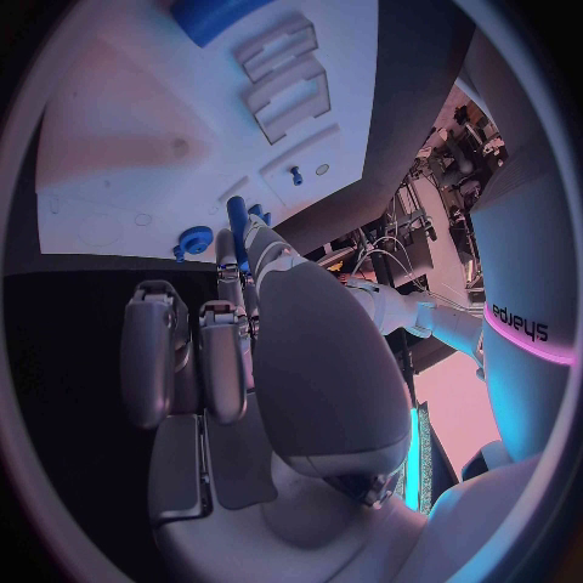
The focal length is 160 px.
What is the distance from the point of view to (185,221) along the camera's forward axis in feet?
0.682

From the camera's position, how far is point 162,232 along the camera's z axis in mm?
199

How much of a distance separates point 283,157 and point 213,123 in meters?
0.095

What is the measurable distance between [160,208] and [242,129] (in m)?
0.127

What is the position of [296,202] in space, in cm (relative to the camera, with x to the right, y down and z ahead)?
(1.9, -13.6, 29.4)

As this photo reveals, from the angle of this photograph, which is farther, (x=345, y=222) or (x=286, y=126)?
(x=345, y=222)

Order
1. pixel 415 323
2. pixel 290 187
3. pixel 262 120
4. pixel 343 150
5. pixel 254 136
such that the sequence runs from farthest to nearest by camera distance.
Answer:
1. pixel 415 323
2. pixel 290 187
3. pixel 343 150
4. pixel 254 136
5. pixel 262 120

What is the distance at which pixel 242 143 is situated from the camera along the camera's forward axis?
0.465 ft

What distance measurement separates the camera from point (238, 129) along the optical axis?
0.124 meters

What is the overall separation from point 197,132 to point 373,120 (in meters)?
0.216

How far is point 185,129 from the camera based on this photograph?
9.8 centimetres

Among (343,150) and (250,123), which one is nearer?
(250,123)

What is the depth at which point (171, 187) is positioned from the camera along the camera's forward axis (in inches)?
5.67

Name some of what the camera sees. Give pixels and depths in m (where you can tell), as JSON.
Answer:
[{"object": "gear", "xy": [193, 238], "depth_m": 0.242}, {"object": "pin", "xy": [236, 226]}]

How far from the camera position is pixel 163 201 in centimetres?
15.2

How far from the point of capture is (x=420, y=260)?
1.222 m

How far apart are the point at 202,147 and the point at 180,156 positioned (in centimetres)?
2.3

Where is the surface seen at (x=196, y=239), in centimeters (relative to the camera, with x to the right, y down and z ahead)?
(-15.2, -6.9, 24.4)
